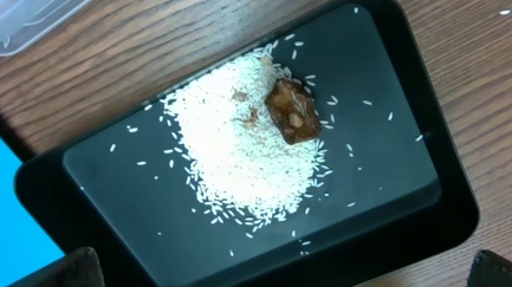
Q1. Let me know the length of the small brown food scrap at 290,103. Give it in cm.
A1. 4.3

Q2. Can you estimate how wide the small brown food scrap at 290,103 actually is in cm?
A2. 2.9

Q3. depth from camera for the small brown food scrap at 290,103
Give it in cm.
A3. 24.7

